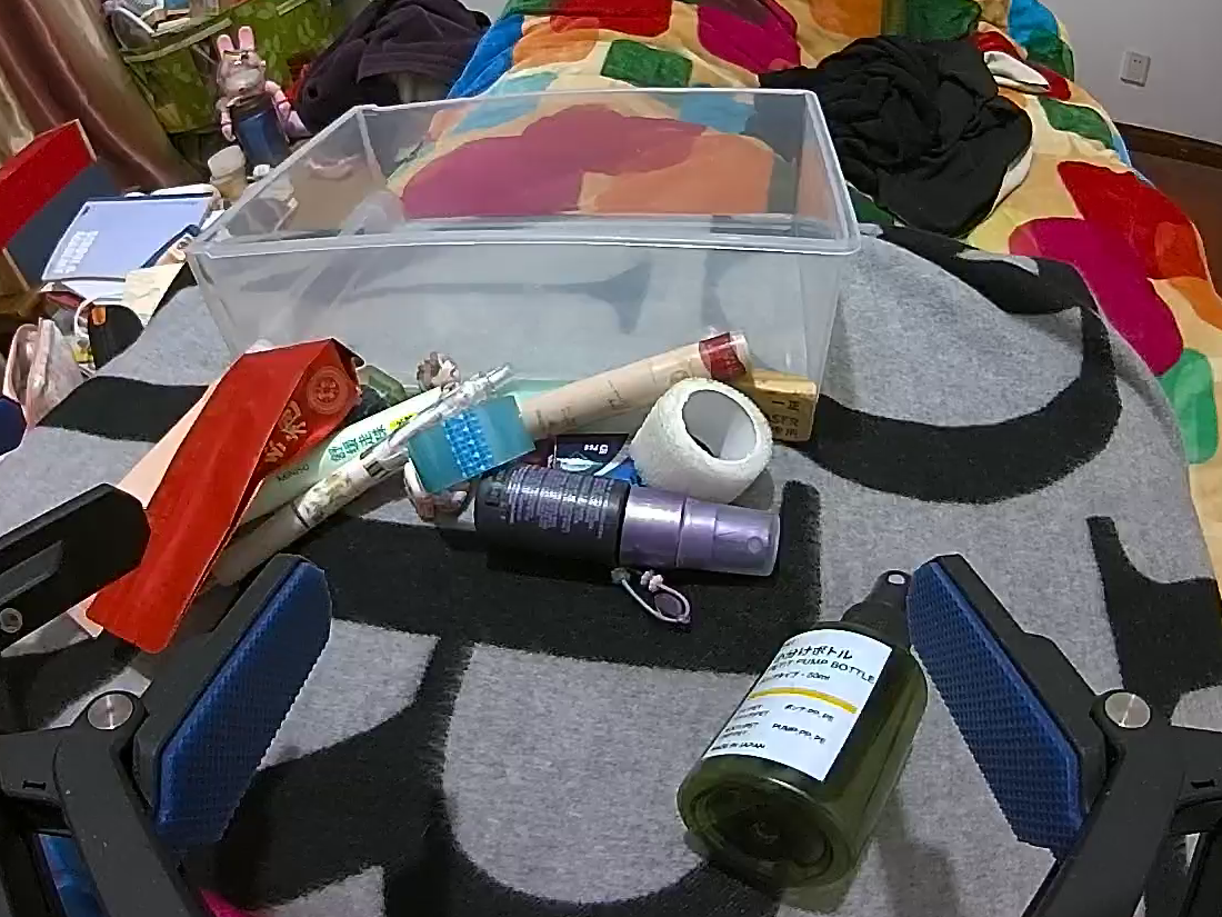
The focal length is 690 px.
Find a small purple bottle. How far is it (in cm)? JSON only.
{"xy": [564, 514], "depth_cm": 19.1}
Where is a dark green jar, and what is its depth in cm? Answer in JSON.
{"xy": [787, 794], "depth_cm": 10.7}
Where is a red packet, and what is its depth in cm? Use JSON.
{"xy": [274, 402], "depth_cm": 21.1}
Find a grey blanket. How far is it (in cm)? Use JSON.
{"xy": [460, 804], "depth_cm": 14.6}
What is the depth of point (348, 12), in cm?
164.3
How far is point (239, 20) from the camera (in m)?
1.371
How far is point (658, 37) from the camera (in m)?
0.766
